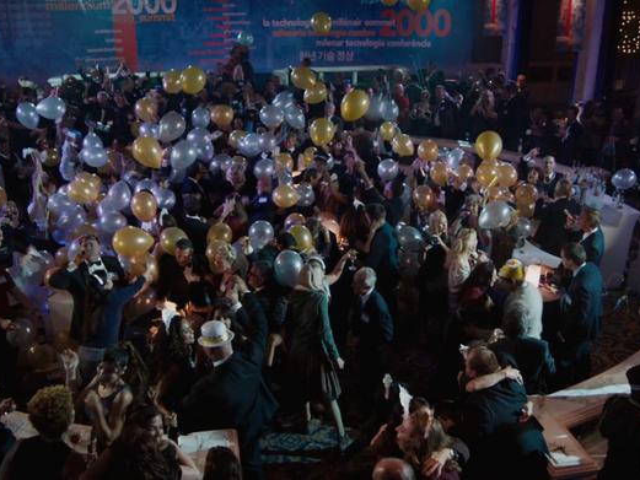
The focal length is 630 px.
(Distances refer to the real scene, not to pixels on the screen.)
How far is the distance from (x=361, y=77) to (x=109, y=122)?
8192 mm

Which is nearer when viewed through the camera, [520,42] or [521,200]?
[521,200]

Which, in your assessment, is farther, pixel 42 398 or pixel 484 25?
pixel 484 25

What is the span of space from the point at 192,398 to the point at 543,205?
4.30m

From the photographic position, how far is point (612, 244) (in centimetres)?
649

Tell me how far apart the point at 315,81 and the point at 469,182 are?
9.60 ft

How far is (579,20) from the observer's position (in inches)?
484

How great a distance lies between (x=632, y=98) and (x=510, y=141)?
5355mm

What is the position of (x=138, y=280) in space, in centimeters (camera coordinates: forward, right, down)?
(425, -122, 27)

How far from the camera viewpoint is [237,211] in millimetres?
5384

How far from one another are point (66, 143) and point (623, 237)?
609 cm

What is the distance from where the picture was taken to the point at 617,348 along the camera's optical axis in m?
5.61

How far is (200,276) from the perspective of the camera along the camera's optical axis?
14.5 feet

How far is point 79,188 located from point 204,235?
1310 millimetres

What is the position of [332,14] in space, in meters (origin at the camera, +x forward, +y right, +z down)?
(15.90, 0.31, -5.70)

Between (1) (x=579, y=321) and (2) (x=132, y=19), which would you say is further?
(2) (x=132, y=19)

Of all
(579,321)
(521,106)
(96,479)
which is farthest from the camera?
(521,106)

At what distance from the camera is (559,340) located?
169 inches

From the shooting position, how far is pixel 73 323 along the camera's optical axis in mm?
4216

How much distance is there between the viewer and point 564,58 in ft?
55.7

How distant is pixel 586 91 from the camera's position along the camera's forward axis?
12.0 m

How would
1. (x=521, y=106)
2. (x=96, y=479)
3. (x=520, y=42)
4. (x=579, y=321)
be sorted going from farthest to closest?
(x=520, y=42)
(x=521, y=106)
(x=579, y=321)
(x=96, y=479)

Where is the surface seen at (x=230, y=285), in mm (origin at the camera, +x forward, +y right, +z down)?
(4005, -569, 288)
